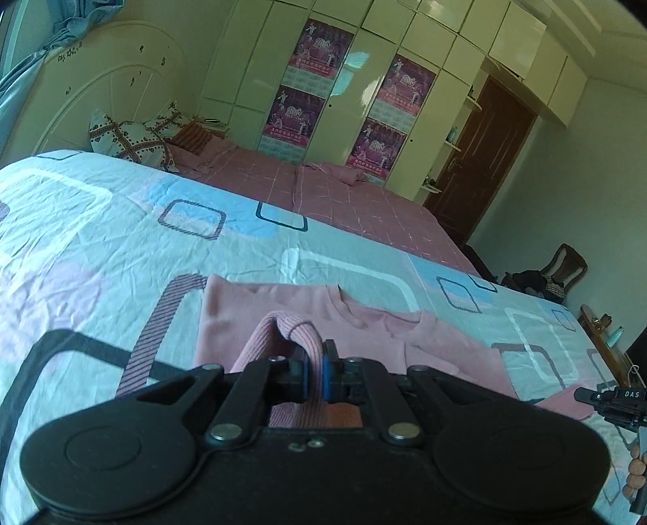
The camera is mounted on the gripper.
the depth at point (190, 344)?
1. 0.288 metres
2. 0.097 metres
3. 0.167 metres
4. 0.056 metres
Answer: 1. 0.288 metres
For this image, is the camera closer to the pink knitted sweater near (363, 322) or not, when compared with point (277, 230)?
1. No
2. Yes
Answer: 2. Yes
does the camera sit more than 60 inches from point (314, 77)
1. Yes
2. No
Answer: 1. Yes
